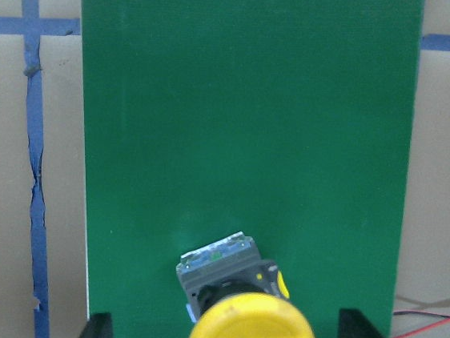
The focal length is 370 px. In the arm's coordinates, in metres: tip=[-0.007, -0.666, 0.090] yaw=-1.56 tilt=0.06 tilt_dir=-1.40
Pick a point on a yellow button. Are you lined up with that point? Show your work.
Yellow button: at (250, 335)
Going straight down, the gripper lands at: (222, 319)
Offset right in the picture: about 0.007 m
Offset up in the picture: about 0.005 m (measured parallel to the ground, though from here the point appears below the landing spot)
Picture right, in the arm's axes = (cos(yaw), sin(yaw)) = (cos(-1.56), sin(-1.56)) = (0.011, -1.000)
Picture up, in the arm's axes = (-sin(yaw), cos(yaw)) = (1.000, 0.011)
Move = offset right * picture right + offset up * picture up = 0.007 * (0.011, -1.000) + 0.005 * (1.000, 0.011) = (0.005, -0.007) m
New position = tip + move = (-0.007, -0.666) + (0.005, -0.007) = (-0.002, -0.673) m
Distance to move = sqrt(0.005^2 + (-0.007)^2) = 0.009 m
Lined up (within 0.02 m)? 0.009 < 0.02, so yes
